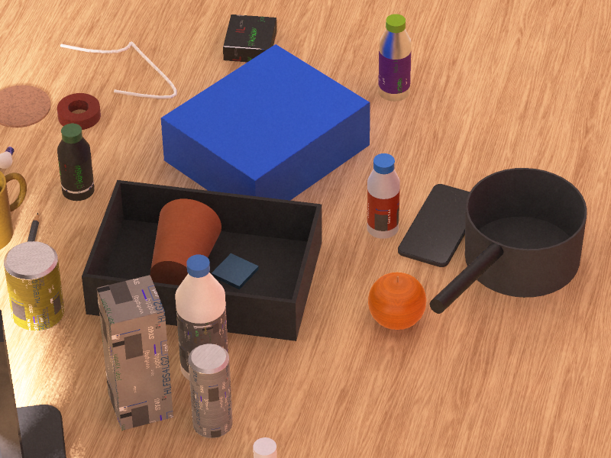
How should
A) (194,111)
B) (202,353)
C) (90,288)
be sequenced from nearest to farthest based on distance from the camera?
(202,353) < (90,288) < (194,111)

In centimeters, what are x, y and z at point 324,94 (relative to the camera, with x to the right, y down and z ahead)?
(2.9, -20.2, 323.4)

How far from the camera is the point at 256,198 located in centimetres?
308.9

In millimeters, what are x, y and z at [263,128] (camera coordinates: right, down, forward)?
(-61, -148, 3180)

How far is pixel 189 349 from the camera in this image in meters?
2.890

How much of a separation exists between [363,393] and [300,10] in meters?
0.842

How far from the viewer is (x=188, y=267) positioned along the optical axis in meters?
2.813

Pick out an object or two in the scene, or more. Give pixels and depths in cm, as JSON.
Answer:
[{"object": "phone", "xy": [437, 227], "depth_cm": 313.8}]

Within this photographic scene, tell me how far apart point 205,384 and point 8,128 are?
0.719 meters

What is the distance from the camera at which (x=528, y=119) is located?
3320 millimetres

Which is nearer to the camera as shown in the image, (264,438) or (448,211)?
(264,438)

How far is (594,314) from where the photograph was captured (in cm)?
301.8

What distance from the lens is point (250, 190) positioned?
3.122m

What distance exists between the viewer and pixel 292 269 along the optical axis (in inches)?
121.49

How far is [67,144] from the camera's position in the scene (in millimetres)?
3136

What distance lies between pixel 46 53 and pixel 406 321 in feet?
2.756

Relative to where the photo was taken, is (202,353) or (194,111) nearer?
(202,353)

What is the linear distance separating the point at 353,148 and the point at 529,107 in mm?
295
